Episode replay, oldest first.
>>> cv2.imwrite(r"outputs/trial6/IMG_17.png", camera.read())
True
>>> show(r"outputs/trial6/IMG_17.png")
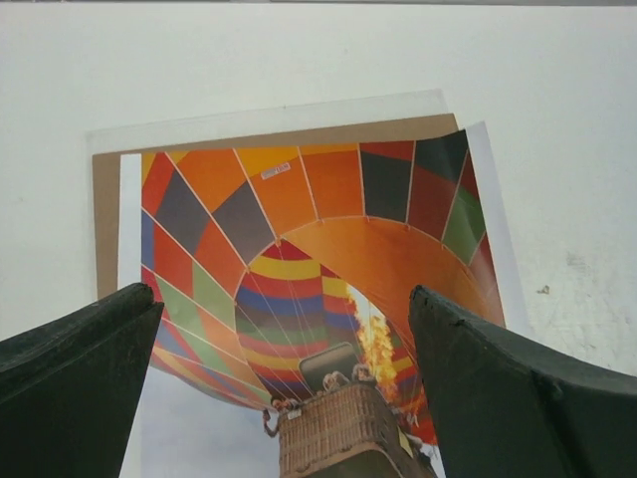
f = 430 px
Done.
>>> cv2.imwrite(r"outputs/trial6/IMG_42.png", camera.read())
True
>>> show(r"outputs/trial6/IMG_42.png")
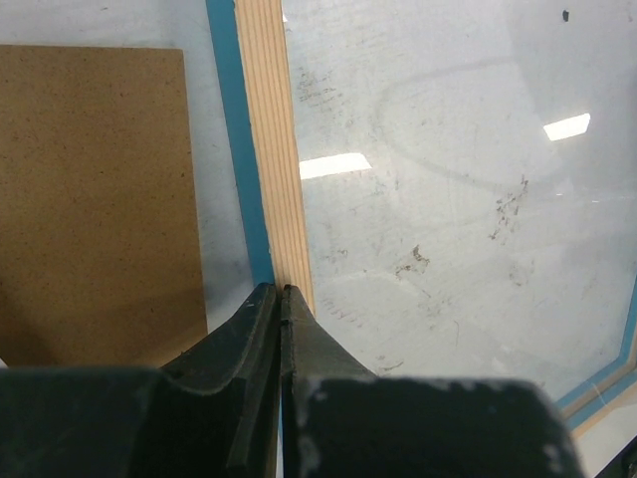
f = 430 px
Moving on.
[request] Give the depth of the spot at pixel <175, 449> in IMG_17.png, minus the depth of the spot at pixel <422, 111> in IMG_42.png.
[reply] 9.5 cm
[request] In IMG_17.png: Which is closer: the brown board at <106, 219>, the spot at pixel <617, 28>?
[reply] The brown board at <106, 219>
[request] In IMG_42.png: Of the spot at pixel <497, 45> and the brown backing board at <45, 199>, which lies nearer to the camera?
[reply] The brown backing board at <45, 199>
